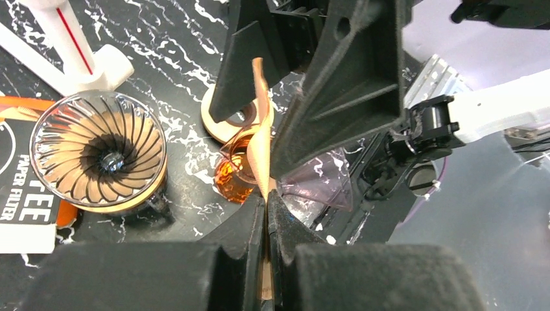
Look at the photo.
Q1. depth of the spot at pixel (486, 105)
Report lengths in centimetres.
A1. Approximately 37.9 centimetres.

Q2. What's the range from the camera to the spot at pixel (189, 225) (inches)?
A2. It's 16.2 inches away.

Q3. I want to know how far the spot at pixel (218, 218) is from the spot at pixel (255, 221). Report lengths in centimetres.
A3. Estimated: 34.5 centimetres.

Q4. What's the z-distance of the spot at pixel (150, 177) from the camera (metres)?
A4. It's roughly 0.306 metres from the lens.

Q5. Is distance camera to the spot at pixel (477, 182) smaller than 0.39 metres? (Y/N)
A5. N

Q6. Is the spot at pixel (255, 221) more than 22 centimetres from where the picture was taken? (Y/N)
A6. N

